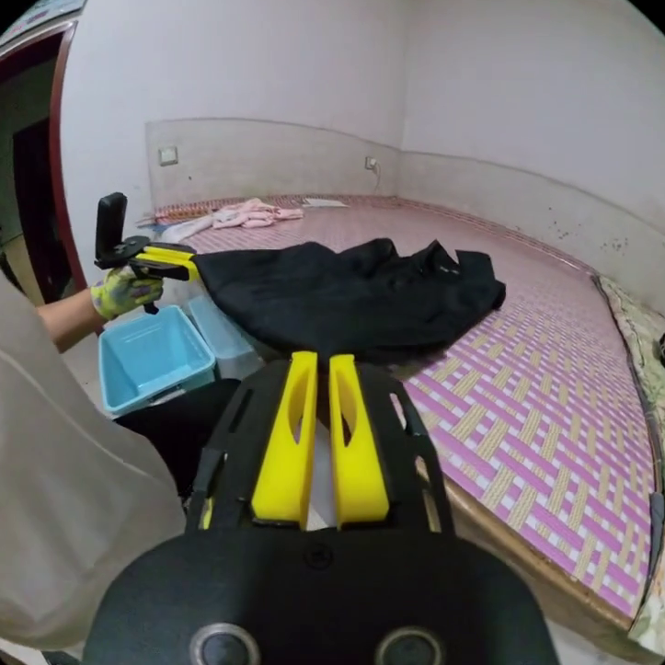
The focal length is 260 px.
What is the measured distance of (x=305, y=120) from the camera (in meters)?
1.481

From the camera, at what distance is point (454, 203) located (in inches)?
76.02

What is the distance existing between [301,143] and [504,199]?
1527 millimetres

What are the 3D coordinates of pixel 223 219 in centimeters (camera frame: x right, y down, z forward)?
(-42.5, -45.2, 92.8)

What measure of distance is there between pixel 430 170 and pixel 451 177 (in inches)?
8.18

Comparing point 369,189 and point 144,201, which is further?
point 369,189

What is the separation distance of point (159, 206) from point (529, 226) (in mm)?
2442

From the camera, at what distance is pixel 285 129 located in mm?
1440

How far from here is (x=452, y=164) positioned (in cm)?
181.1

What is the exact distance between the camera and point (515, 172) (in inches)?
57.24

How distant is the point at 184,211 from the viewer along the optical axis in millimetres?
1263

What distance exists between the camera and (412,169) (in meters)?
2.107

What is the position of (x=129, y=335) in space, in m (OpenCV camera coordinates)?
(-1.113, -0.008, 1.173)

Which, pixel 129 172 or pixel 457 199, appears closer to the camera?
pixel 129 172

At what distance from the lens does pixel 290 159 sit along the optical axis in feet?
5.184

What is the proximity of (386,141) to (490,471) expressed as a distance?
100.69 inches

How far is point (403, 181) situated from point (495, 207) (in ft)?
3.016

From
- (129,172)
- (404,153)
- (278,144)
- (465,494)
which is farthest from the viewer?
(404,153)

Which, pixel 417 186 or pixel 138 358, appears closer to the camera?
pixel 138 358

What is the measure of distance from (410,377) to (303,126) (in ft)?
6.317

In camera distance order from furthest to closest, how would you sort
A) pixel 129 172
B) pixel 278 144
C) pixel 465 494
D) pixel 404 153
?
pixel 404 153, pixel 278 144, pixel 129 172, pixel 465 494

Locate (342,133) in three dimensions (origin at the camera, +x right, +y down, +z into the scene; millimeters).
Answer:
(86, -1527, 1696)

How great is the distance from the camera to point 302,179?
5.632 ft
